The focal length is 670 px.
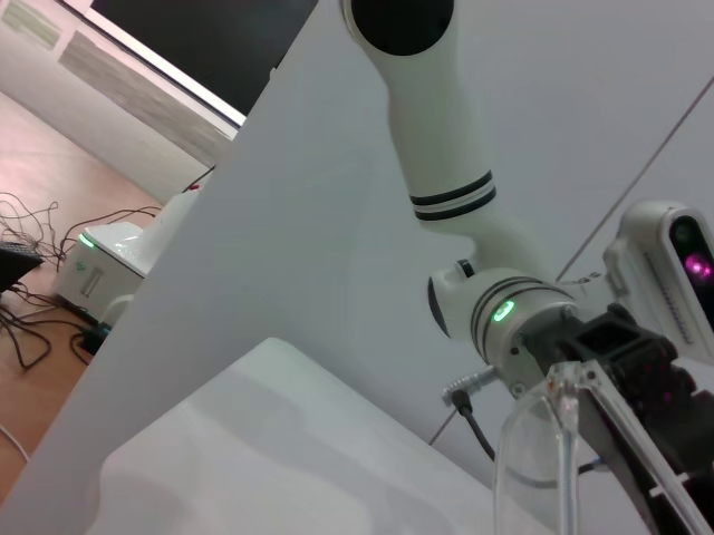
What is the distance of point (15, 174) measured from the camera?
8.075 feet

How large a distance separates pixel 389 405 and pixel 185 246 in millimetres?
298

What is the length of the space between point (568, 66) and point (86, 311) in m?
1.59

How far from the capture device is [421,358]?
75.2 cm

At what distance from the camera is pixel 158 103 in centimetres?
430.2

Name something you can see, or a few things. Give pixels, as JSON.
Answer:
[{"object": "clear lens", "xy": [533, 453]}]

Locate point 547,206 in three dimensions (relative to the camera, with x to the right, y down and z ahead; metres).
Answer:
(0.191, -0.067, 0.707)

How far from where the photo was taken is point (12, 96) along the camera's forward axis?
319.1cm

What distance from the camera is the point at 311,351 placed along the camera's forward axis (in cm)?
77.2

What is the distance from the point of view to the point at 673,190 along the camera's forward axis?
0.69 meters

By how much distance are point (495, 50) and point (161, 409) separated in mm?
558

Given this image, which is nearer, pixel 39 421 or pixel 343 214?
pixel 343 214

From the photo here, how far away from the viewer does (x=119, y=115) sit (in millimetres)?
3739

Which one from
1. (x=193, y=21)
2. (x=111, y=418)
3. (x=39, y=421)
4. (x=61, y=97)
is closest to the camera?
(x=111, y=418)

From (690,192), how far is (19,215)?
2097 millimetres

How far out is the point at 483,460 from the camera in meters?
0.75

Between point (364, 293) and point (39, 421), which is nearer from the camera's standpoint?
point (364, 293)

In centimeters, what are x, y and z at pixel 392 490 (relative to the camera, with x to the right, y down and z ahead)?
(2.5, 19.5, 60.0)
